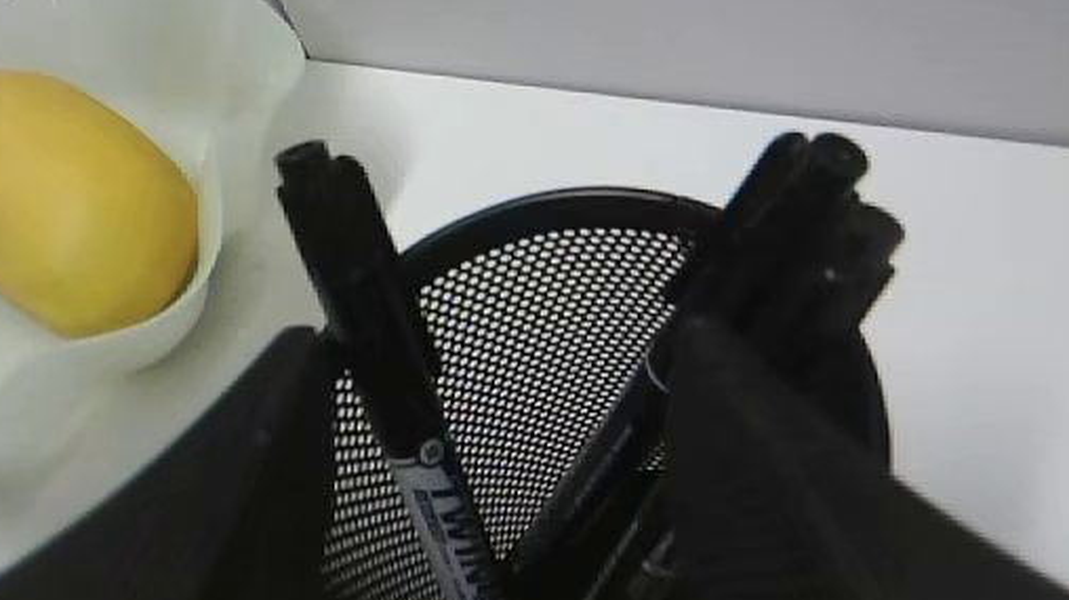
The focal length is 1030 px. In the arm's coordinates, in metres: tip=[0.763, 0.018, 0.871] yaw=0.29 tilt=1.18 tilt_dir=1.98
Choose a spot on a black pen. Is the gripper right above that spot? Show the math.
Black pen: pixel (386, 356)
Going straight down, the gripper lands at: (572, 533)
Offset right in the image ≈ -0.011 m
Offset up in the image ≈ 0.002 m
Image right, in the arm's axes = (cos(yaw), sin(yaw)) = (cos(0.29), sin(0.29)) = (0.958, 0.286)
Image up, in the arm's axes = (-sin(yaw), cos(yaw)) = (-0.286, 0.958)
Move = offset right · image right + offset up · image up = -0.011 · (0.958, 0.286) + 0.002 · (-0.286, 0.958) = (-0.011, -0.001) m
Goal = tip + move = (0.763, 0.018) + (-0.011, -0.001) = (0.752, 0.017) m
Length of the move = √((-0.011)² + (-0.001)²) = 0.011 m
Lined up (within 0.02 m)? 0.011 < 0.02, so yes
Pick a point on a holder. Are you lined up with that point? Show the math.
Holder: pixel (550, 293)
Going straight down, the gripper lands at: (572, 533)
Offset right in the image ≈ 0.000 m
Offset up in the image ≈ 0.036 m
Image right, in the arm's axes = (cos(yaw), sin(yaw)) = (cos(0.29), sin(0.29)) = (0.958, 0.286)
Image up, in the arm's axes = (-sin(yaw), cos(yaw)) = (-0.286, 0.958)
Move = offset right · image right + offset up · image up = 0.000 · (0.958, 0.286) + 0.036 · (-0.286, 0.958) = (-0.010, 0.034) m
Goal = tip + move = (0.763, 0.018) + (-0.010, 0.034) = (0.753, 0.052) m
Length of the move = √((-0.010)² + 0.034²) = 0.035 m
Lined up (within 0.02 m)? 0.035 ≥ 0.02, so no
